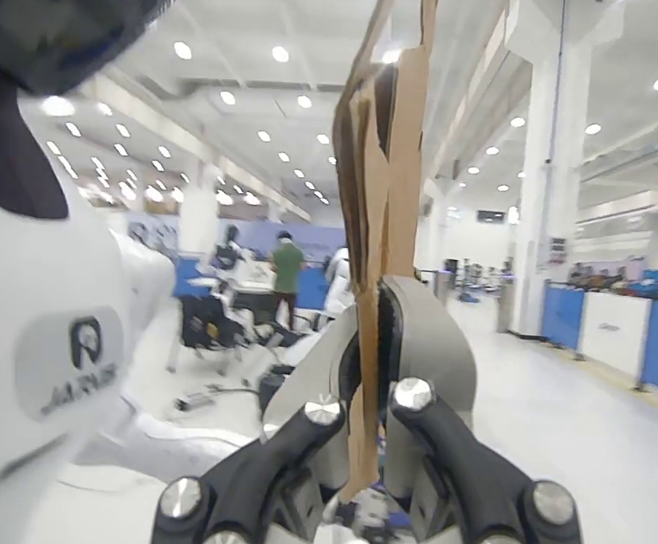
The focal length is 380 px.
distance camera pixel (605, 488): 209 centimeters.
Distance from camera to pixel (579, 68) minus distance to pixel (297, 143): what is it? -316 centimeters.
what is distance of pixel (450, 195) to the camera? 669 centimeters.
